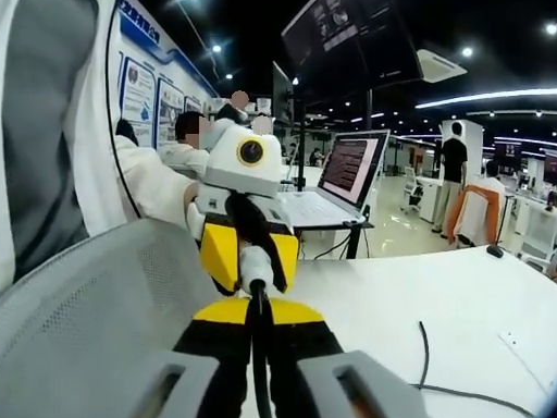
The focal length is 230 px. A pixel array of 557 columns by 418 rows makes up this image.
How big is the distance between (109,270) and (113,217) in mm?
69

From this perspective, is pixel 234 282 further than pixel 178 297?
No

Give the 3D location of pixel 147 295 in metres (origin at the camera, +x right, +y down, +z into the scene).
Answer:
(-0.157, 0.108, 0.232)

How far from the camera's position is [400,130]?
5036mm

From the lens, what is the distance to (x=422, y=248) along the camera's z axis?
2.445 metres

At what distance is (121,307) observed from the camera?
18.8 cm

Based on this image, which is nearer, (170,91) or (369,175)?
(369,175)

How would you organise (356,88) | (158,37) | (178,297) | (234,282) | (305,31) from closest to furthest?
1. (234,282)
2. (178,297)
3. (356,88)
4. (305,31)
5. (158,37)

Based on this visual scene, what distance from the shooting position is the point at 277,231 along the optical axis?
188mm

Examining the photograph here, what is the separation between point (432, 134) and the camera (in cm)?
486.5

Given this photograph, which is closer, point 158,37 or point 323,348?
point 323,348

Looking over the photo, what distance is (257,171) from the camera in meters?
0.226

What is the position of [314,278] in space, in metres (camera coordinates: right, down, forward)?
(0.096, 0.180, 0.574)

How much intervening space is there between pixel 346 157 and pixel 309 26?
0.483 meters

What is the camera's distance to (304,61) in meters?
0.722

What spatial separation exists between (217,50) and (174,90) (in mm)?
1284

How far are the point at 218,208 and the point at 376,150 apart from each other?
0.516m

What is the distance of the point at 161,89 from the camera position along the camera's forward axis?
222.8 cm

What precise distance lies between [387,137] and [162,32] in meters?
3.075

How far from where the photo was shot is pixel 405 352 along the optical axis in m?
0.309

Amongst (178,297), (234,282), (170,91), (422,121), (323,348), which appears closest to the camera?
(323,348)

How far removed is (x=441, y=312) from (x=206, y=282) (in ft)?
1.717

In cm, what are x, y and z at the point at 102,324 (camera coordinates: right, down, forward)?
(-17.1, 12.0, 15.5)
